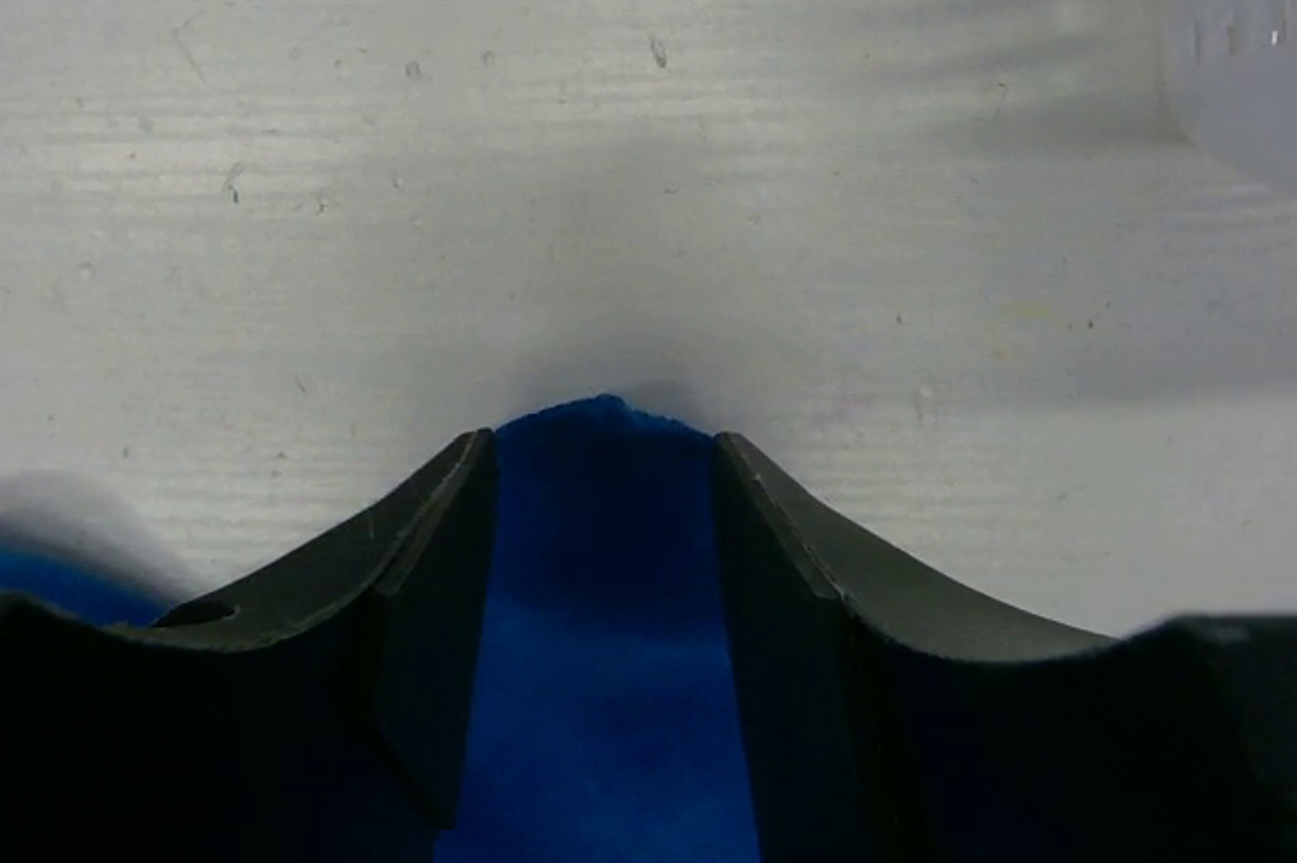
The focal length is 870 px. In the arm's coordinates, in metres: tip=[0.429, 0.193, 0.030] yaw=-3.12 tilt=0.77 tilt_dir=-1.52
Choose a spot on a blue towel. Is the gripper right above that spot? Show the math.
Blue towel: at (604, 760)
Where the gripper would land: (605, 439)
Error right in the picture ≈ 0.000 m
Error up in the picture ≈ -0.066 m
Picture right, in the arm's axes = (cos(yaw), sin(yaw)) = (cos(-3.12), sin(-3.12)) = (-1.000, -0.022)
Picture up, in the arm's axes = (-sin(yaw), cos(yaw)) = (0.022, -1.000)
Move = error right × picture right + error up × picture up = 0.000 × (-1.000, -0.022) + (-0.066) × (0.022, -1.000) = (-0.001, 0.066) m
Goal = tip + move = (0.429, 0.193) + (-0.001, 0.066) = (0.428, 0.259) m
Distance to move = √((-0.001)² + 0.066²) = 0.066 m
Lined up (within 0.02 m)? 0.066 ≥ 0.02, so no
